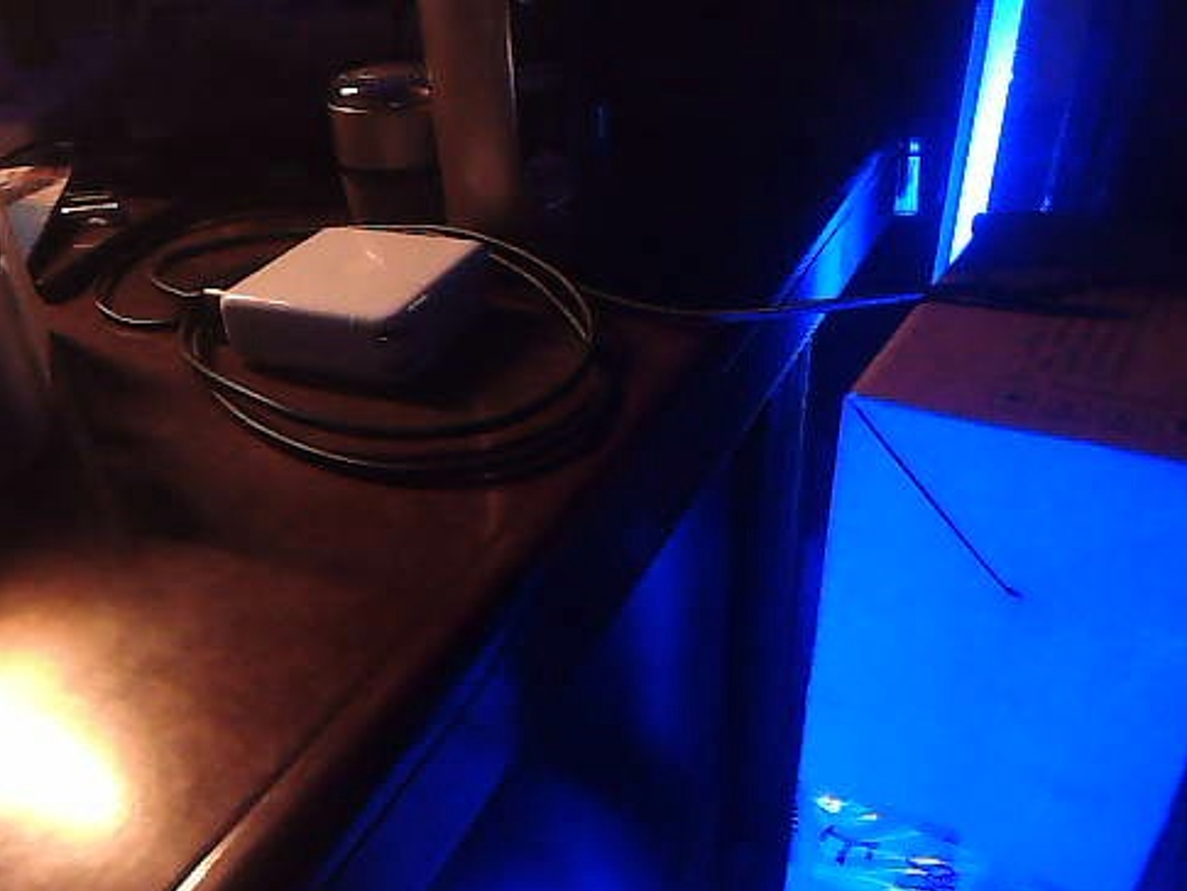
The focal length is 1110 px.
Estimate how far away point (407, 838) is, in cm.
28.3
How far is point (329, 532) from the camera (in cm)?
34.3
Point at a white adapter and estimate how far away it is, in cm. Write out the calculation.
Position in the image: (360, 304)
Edges: (221, 294), (472, 313)
Apparent size = sqrt((472 - 221)^2 + (313 - 294)^2) = 252 px
Actual size ≈ 9.5 cm
Depth = focal length * actual size / apparent size = 1110 * 9.5 / 252 = 41.8 cm
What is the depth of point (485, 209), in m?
0.48
